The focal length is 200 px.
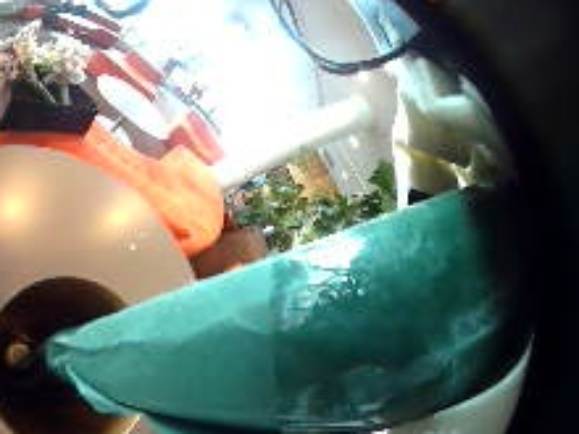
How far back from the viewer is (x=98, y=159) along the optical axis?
0.557 meters

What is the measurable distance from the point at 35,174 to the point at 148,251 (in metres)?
0.368

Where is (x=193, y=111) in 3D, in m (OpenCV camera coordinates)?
(-1.470, -2.032, 3.312)

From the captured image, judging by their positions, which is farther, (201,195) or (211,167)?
(211,167)

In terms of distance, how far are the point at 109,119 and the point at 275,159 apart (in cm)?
241.6

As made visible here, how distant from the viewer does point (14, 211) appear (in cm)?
12.8

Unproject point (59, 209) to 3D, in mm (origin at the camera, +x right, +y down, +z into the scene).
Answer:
(-452, -67, 232)

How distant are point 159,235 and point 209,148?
10.067ft

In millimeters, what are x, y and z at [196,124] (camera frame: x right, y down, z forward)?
(-1389, -1681, 3184)

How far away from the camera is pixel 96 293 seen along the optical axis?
77 millimetres

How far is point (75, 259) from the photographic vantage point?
0.223 meters

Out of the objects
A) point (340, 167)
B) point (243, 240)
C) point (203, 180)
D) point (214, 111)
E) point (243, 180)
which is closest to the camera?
point (203, 180)

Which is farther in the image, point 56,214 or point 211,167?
point 211,167

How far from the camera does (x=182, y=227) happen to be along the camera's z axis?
3.131ft

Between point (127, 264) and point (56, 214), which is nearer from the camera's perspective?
point (56, 214)

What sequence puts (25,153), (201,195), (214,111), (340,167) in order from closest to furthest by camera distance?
(25,153)
(201,195)
(214,111)
(340,167)

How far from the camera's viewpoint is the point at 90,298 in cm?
7.8

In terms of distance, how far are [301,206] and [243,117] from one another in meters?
3.566

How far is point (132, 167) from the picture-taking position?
3.558 ft

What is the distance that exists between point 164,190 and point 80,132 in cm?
52.3

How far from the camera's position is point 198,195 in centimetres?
196.3

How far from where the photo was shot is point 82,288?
70mm

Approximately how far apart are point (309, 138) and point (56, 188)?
3.298 meters
